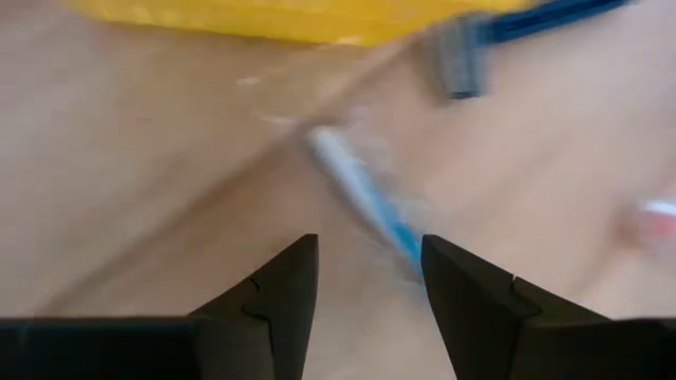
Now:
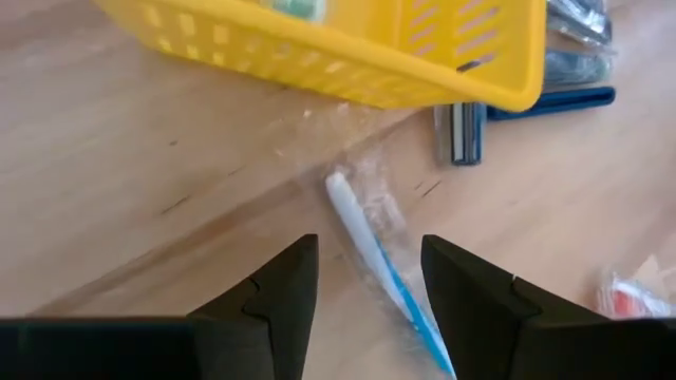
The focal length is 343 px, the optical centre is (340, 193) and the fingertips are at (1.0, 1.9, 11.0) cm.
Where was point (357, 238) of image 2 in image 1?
[353, 194]
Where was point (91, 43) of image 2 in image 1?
[31, 22]
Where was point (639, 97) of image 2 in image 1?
out of view
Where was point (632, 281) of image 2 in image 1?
[665, 203]
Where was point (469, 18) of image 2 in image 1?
out of view
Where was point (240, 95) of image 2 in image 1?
[203, 57]
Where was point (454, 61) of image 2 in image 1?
out of view
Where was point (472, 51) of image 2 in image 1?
out of view
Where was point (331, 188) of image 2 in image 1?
[319, 144]
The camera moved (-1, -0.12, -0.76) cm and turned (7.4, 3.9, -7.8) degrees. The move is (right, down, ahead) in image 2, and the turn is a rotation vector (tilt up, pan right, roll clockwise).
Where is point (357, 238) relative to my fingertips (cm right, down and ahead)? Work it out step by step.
In image 1: (353, 194)
Lens distortion: small
With the camera's turn undone = (353, 194) rotated by (-7.4, -3.9, 7.8) degrees = (326, 239)
Disparity in x = 326 − 357 = -31 px
Pixels from centre = 326 − 340 = -14 px
Depth = (focal length × move right − pixels from centre × move ahead) ÷ disparity = (343 × (-1) − (-14) × (-0.76)) ÷ (-31) = (-343 − 10.64) ÷ (-31) = -353.64 ÷ (-31) = 11.4 cm
Right of the camera = (x − centre x) × depth ÷ focal length = (357 − 340) × 11.4 ÷ 343 = 0.6 cm
Down from the camera = (y − centre y) × depth ÷ focal length = (238 − 193) × 11.4 ÷ 343 = 1.5 cm
From the fingertips = (right, down, depth) − fingertips = (0.6, 1.5, 11.4) − (1.0, 1.9, 11.0) = (-0.4, -0.4, 0.4) cm
Would closing now pinch that exact spot? maybe
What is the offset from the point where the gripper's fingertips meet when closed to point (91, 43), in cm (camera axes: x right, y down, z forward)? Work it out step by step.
In image 1: (31, 22)
Lens distortion: small
With the camera's turn undone = (31, 22) rotated by (-7.4, -3.9, 7.8) degrees = (32, 25)
Disparity in x = 32 − 91 = -59 px
Pixels from centre = 32 − 340 = -308 px
Depth = (focal length × move right − pixels from centre × move ahead) ÷ disparity = (343 × (-1) − (-308) × (-0.76)) ÷ (-59) = (-343 − 234.08) ÷ (-59) = -577.08 ÷ (-59) = 9.8 cm
Right of the camera = (x − centre x) × depth ÷ focal length = (91 − 340) × 9.8 ÷ 343 = -7.1 cm
Down from the camera = (y − centre y) × depth ÷ focal length = (43 − 193) × 9.8 ÷ 343 = -4.3 cm
From the fingertips = (right, down, depth) − fingertips = (-7.1, -4.3, 9.8) − (1.0, 1.9, 11.0) = (-8.1, -6.2, -1.2) cm
Would closing now pinch that exact spot? no
